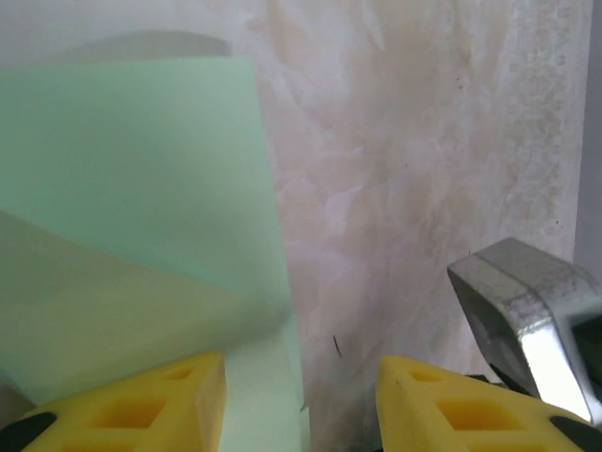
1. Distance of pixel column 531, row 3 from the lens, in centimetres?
27.3 centimetres
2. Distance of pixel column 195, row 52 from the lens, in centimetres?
8.7 centimetres
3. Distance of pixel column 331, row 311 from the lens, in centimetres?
13.5 centimetres
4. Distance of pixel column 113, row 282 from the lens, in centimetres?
7.6 centimetres
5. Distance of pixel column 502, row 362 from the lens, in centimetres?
11.3 centimetres
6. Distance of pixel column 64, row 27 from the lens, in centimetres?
6.8 centimetres
